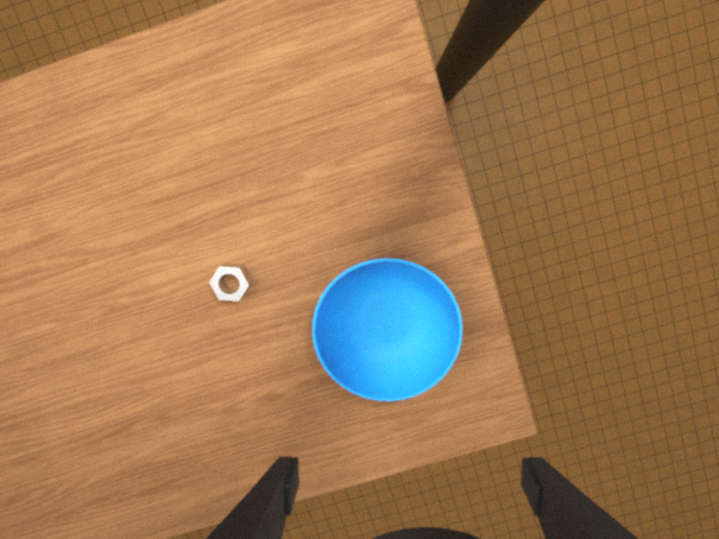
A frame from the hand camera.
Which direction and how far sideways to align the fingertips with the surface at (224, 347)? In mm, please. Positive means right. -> -202
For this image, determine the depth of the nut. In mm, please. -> 496
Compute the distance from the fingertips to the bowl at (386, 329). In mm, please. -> 351
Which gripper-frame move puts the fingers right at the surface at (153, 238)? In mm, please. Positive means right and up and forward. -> (-275, +44, +347)
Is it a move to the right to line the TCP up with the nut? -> no
